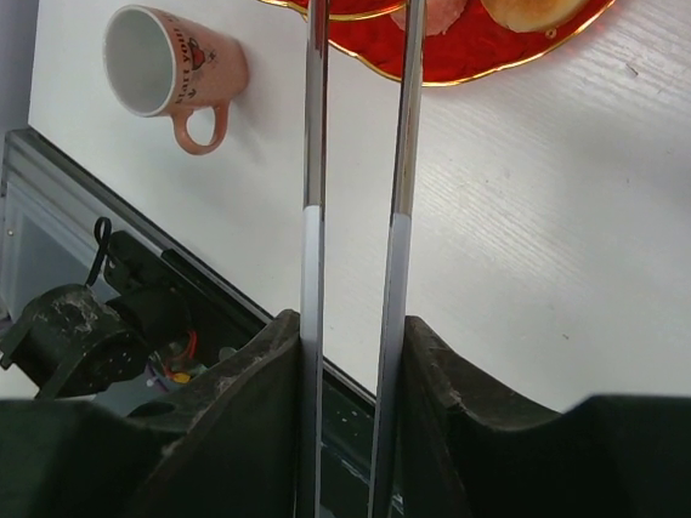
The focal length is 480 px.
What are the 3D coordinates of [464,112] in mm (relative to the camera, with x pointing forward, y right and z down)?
(312, 78, -97)

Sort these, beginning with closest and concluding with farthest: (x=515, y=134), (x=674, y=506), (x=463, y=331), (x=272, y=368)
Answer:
(x=674, y=506) < (x=272, y=368) < (x=515, y=134) < (x=463, y=331)

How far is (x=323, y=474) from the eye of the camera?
0.465m

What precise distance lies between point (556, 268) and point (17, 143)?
0.589 metres

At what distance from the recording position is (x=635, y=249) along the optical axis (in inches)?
11.21

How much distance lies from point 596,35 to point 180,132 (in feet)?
0.898

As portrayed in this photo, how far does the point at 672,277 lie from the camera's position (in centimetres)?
27.9

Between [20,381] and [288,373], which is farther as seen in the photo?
[20,381]

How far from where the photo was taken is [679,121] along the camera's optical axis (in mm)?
258

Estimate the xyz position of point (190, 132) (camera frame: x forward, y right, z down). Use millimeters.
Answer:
(430, -139, -113)

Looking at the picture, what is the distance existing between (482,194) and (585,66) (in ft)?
0.317

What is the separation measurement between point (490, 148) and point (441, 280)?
0.332ft

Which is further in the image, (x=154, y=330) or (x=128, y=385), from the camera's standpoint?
(x=128, y=385)

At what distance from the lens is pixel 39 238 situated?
23.15 inches

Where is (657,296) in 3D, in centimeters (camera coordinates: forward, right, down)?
(28.6, 19.2, 2.3)

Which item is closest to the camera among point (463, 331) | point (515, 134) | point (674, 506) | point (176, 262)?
point (674, 506)

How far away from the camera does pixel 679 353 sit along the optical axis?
0.289 m

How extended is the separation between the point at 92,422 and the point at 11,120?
65.2 centimetres

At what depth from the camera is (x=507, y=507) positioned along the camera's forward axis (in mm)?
54

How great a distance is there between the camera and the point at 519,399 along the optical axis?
78 millimetres

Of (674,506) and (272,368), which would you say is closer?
(674,506)

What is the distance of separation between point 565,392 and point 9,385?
41.6 centimetres

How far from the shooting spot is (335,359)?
1.385ft
